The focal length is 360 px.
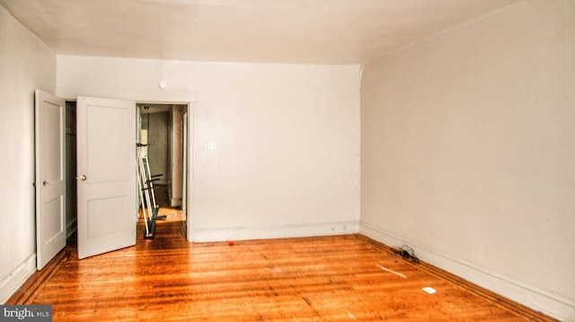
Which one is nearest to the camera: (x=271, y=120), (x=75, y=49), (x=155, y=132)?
(x=75, y=49)

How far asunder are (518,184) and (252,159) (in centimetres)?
336

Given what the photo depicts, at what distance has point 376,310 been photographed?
2.92m

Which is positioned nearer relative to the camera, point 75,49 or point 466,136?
point 466,136

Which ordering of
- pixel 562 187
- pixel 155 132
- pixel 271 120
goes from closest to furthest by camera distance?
pixel 562 187, pixel 271 120, pixel 155 132

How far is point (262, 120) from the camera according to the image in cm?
535

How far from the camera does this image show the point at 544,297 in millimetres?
2844

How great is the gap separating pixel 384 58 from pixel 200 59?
2.54 meters

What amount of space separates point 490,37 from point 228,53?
300 centimetres

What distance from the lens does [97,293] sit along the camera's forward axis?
3.26 metres

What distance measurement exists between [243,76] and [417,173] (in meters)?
2.76

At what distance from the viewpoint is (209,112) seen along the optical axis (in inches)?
204

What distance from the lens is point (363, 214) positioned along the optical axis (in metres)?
5.57

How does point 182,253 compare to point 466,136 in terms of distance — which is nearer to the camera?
point 466,136

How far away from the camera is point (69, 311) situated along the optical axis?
9.41 ft

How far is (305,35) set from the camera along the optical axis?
3.99 m

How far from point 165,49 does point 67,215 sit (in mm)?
2932

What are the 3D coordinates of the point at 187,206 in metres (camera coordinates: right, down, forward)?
(-1.46, 0.66, 5.29)

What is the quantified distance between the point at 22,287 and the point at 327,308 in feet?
9.19

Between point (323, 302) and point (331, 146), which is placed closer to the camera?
point (323, 302)

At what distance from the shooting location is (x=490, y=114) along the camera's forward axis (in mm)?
3324

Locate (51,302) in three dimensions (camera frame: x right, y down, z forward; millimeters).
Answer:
(-1981, 1189, 3039)

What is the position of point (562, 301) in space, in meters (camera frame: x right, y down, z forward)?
(2.07, 1.06, 2.72)
